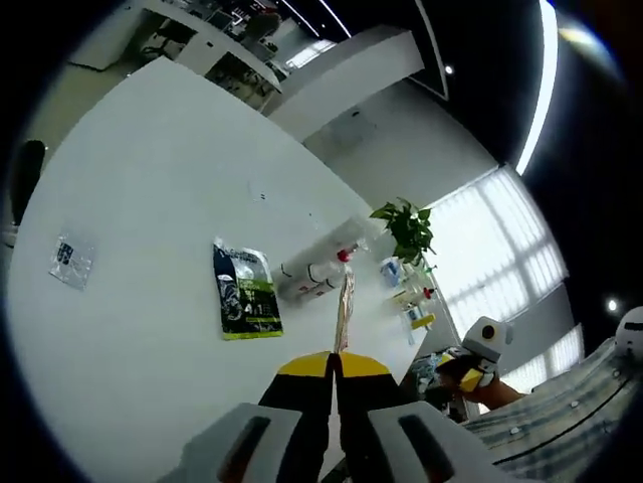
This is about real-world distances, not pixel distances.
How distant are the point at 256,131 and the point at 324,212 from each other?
40.0 cm

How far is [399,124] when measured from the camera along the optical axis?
101.03 inches

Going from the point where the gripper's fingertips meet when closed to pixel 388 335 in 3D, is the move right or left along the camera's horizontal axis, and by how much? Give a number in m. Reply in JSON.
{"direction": "right", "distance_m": 0.208}

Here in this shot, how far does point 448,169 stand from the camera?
2.229 meters

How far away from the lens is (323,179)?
38.94 inches

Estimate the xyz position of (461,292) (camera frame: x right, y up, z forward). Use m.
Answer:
(1.476, -0.424, 2.050)

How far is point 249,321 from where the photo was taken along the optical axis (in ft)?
0.935

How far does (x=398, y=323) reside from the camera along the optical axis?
872 millimetres

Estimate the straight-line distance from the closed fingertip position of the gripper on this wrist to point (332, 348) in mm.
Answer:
324

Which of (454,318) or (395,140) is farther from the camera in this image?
(395,140)

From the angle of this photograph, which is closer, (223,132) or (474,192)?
(223,132)

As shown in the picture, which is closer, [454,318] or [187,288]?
[187,288]

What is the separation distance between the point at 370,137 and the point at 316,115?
89.7 centimetres

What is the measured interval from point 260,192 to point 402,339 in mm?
771

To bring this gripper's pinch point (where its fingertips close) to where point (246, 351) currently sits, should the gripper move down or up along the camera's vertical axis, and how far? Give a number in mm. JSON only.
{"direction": "down", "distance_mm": 84}

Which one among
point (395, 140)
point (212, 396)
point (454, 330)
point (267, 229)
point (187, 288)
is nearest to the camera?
point (212, 396)

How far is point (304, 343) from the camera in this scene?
1.184ft

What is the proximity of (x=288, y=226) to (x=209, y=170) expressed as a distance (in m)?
0.238

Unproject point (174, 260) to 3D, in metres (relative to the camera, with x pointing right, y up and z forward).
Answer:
(-0.208, -0.007, 0.226)

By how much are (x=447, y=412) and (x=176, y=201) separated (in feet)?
6.963

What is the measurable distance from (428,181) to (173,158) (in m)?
2.664

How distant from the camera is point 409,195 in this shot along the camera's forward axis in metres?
2.458

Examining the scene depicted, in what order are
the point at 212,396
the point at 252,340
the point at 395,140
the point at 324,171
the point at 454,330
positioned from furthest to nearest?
the point at 395,140
the point at 454,330
the point at 324,171
the point at 252,340
the point at 212,396

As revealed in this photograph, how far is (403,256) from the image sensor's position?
3.486 feet

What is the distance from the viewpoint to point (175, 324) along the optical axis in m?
0.189

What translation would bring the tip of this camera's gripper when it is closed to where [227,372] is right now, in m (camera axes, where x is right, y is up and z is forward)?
(-0.128, -0.098, 0.090)

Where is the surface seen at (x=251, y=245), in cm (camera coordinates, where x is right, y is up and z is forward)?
(-14.7, 1.8, 37.3)
